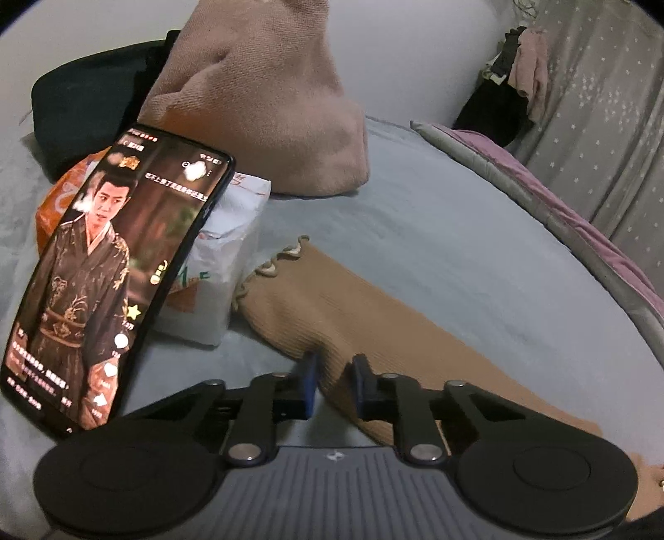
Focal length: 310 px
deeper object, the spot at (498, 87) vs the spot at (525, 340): spot at (498, 87)
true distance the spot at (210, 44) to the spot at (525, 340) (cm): 37.3
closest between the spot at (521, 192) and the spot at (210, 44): spot at (210, 44)
